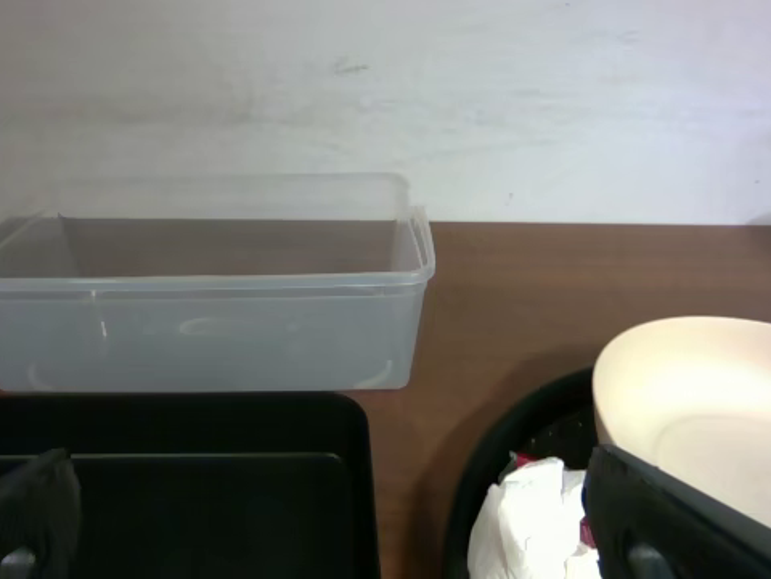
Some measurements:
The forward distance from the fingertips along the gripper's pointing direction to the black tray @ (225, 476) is 5.9 in.
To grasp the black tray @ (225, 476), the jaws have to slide left.
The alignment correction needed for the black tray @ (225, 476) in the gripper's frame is 2.5 in left and 6.0 in down.
